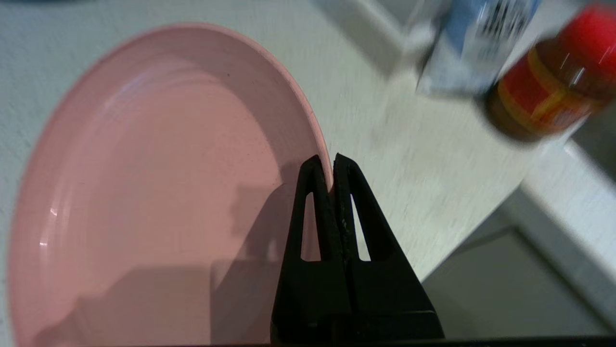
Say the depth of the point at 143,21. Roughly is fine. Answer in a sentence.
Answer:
The point at 143,21 appears at a camera distance of 13 inches.
